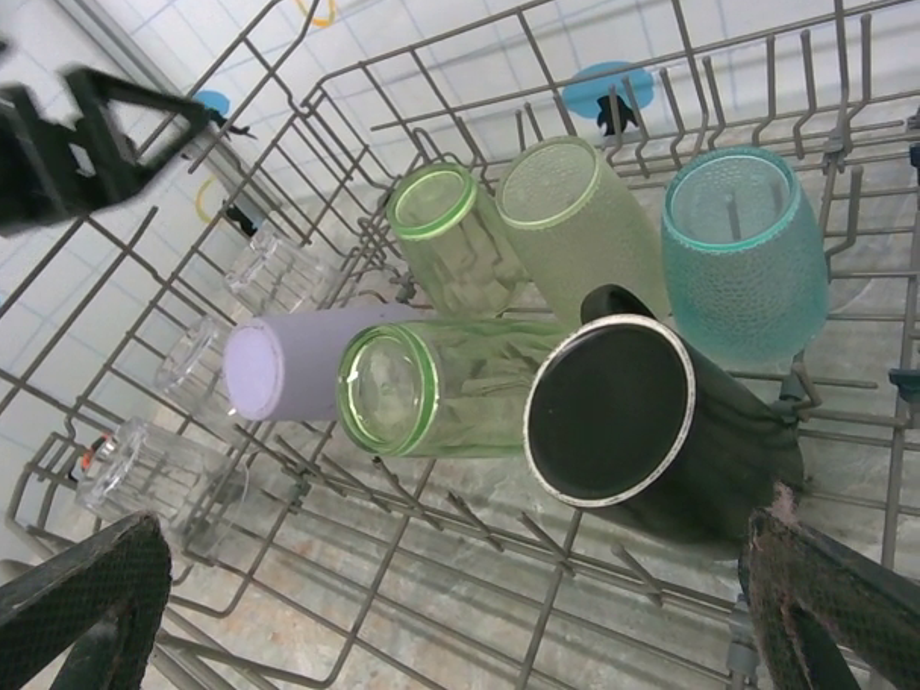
The gap between the jaw tips and the black mug is about 14.2 cm.
